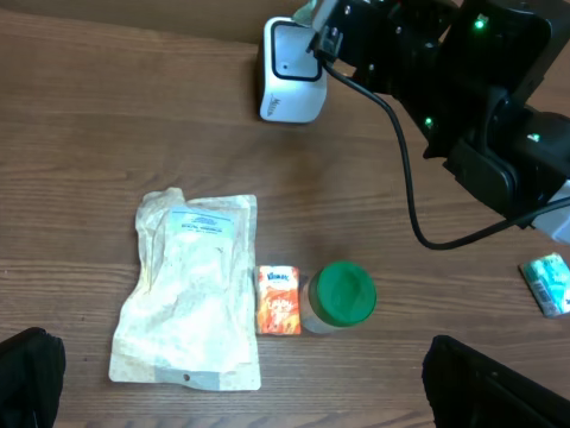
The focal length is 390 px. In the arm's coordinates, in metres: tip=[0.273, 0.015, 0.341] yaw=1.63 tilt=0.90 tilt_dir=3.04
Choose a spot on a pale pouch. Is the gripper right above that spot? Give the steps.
Pale pouch: pixel (184, 342)
Spot straight below the gripper: (173, 380)
Gap right in the picture ≈ 0.009 m
Gap up in the picture ≈ 0.038 m
Picture right, in the arm's axes = (cos(yaw), sin(yaw)) = (cos(1.63), sin(1.63)) = (-0.059, 0.998)
Picture up, in the arm's axes = (-sin(yaw), cos(yaw)) = (-0.998, -0.059)
Move = gap right * picture right + gap up * picture up = 0.009 * (-0.059, 0.998) + 0.038 * (-0.998, -0.059) = (-0.038, 0.007) m
New position = tip + move = (0.273, 0.015) + (-0.038, 0.007) = (0.235, 0.022) m
Distance to move = sqrt((-0.038)^2 + 0.007^2) = 0.039 m
Lined up (within 0.02 m)? 0.039 >= 0.02, so no
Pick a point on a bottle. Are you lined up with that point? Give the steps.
Bottle: pixel (337, 295)
Spot straight below the gripper: (173, 380)
Gap right in the picture ≈ 0.157 m
Gap up in the picture ≈ 0.081 m
Picture right, in the arm's axes = (cos(yaw), sin(yaw)) = (cos(1.63), sin(1.63)) = (-0.059, 0.998)
Picture up, in the arm's axes = (-sin(yaw), cos(yaw)) = (-0.998, -0.059)
Move = gap right * picture right + gap up * picture up = 0.157 * (-0.059, 0.998) + 0.081 * (-0.998, -0.059) = (-0.090, 0.152) m
New position = tip + move = (0.273, 0.015) + (-0.090, 0.152) = (0.183, 0.167) m
Distance to move = sqrt((-0.090)^2 + 0.152^2) = 0.177 m
Lined up (within 0.02 m)? 0.177 >= 0.02, so no
